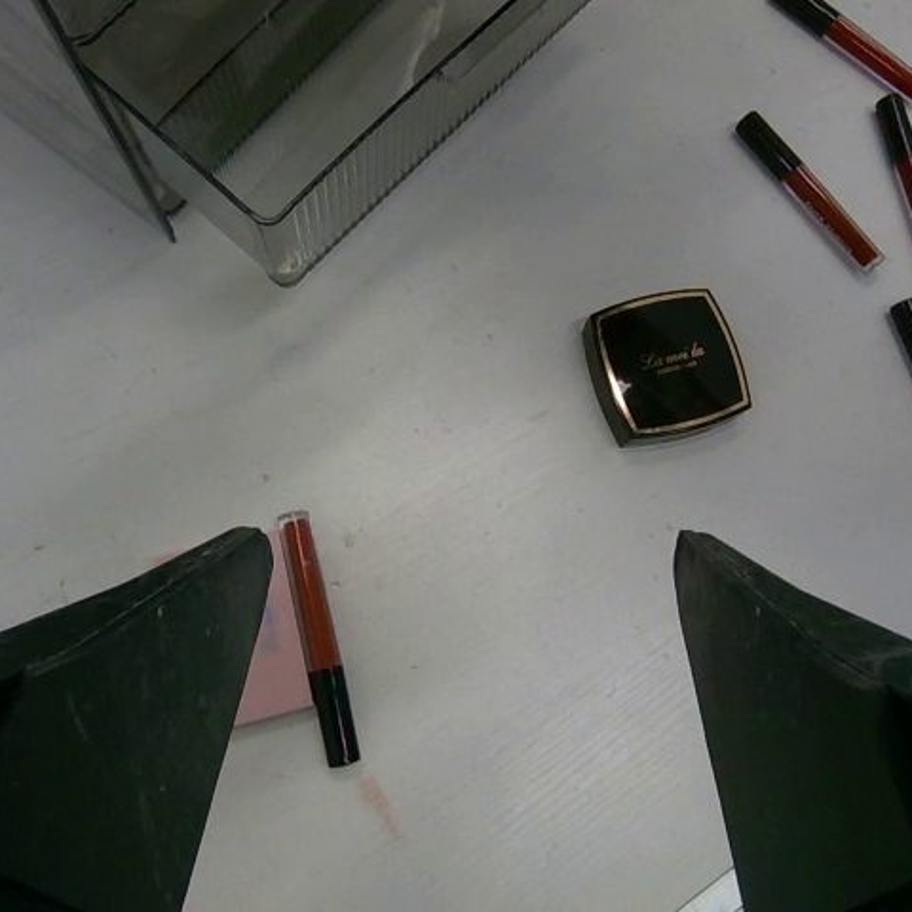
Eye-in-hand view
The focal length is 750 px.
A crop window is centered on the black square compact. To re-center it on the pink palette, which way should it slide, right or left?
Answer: Left.
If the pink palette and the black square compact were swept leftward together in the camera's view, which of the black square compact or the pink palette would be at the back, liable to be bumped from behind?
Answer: The black square compact.
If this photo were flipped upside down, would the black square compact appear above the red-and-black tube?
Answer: No.
